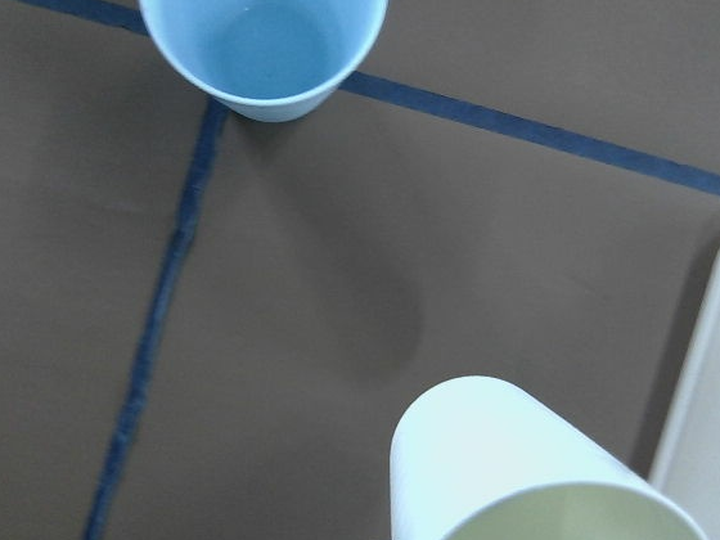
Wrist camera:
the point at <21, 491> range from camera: 26.0 cm
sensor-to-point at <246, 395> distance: 26.9 cm
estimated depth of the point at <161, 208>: 26.2 cm
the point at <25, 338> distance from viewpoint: 25.8 cm
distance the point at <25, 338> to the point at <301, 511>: 14.3 cm
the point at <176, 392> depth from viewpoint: 26.6 cm
